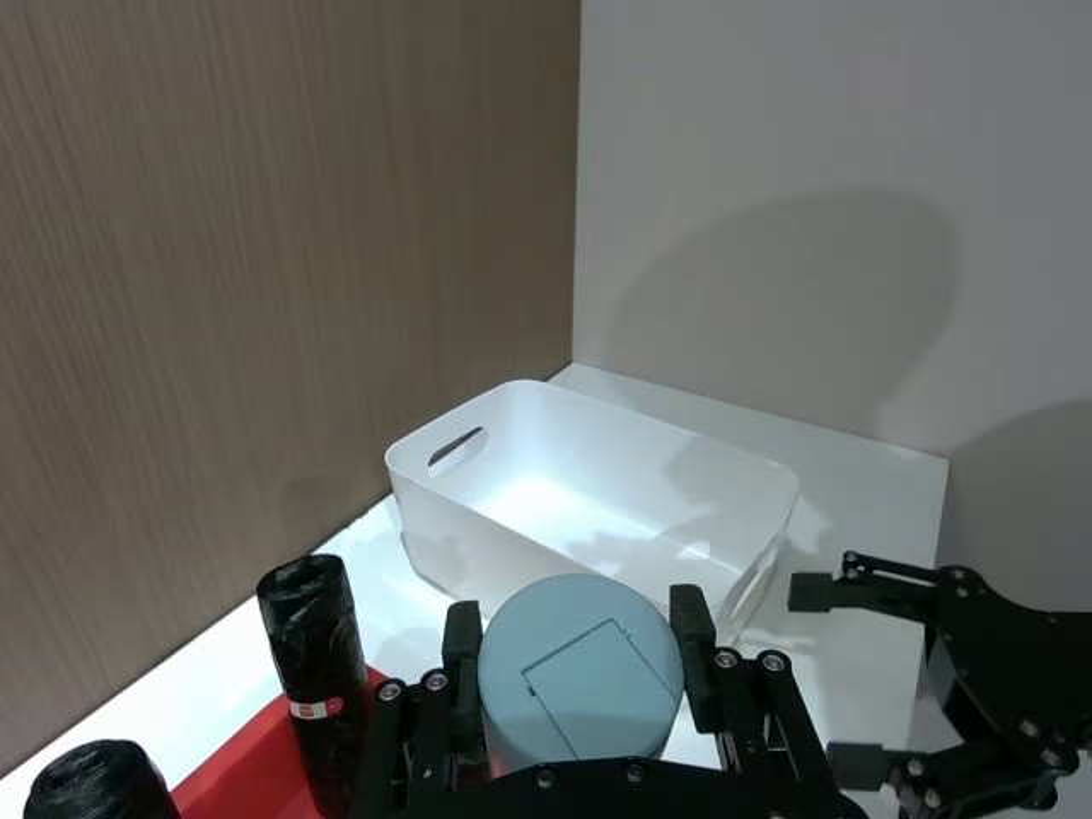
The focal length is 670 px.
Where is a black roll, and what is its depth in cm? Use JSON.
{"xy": [304, 598], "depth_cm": 34.7}
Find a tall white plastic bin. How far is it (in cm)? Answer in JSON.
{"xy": [536, 482], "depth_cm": 70.2}
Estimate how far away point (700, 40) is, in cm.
71.9
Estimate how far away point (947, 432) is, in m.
0.741
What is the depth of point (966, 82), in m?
0.614
